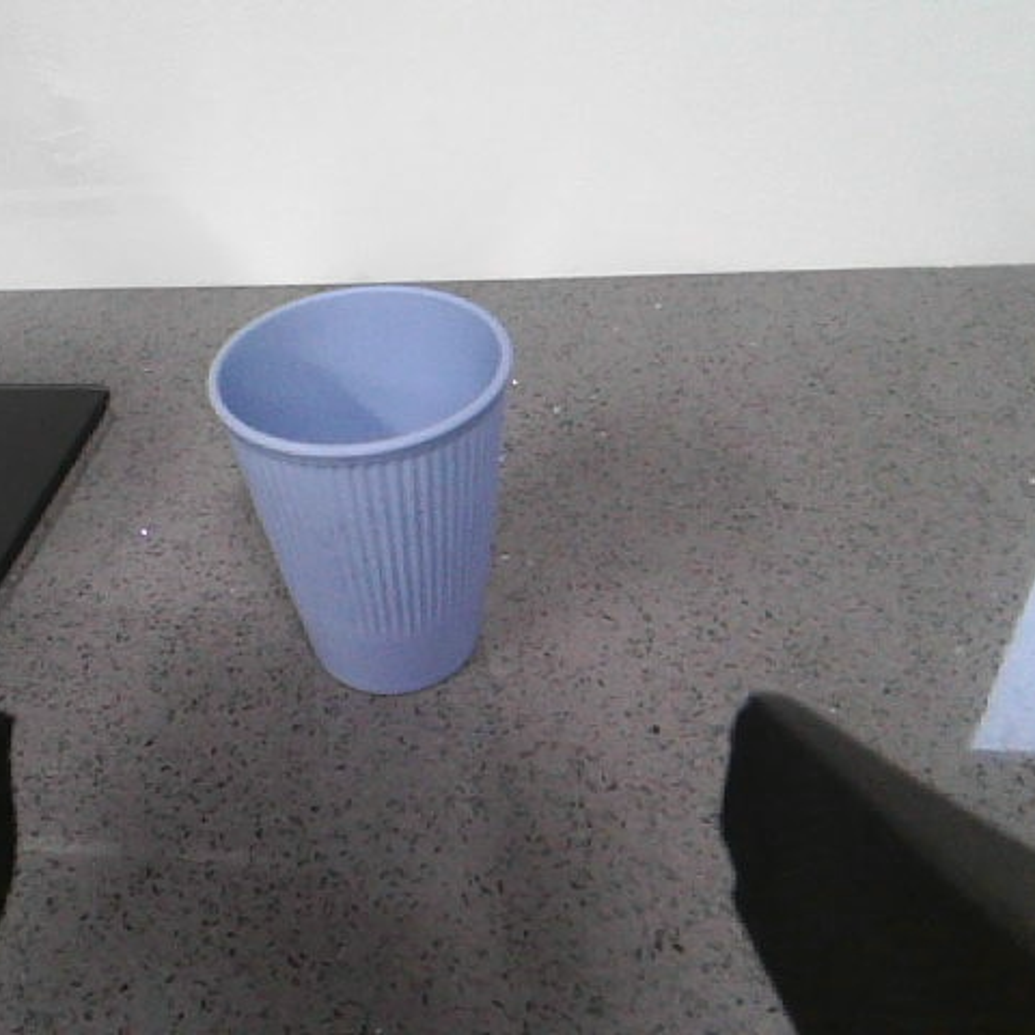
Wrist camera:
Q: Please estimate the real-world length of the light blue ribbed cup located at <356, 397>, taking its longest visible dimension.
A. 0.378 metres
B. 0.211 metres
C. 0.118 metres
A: C. 0.118 metres
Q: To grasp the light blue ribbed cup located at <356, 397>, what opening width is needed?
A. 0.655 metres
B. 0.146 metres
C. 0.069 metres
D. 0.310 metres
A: C. 0.069 metres
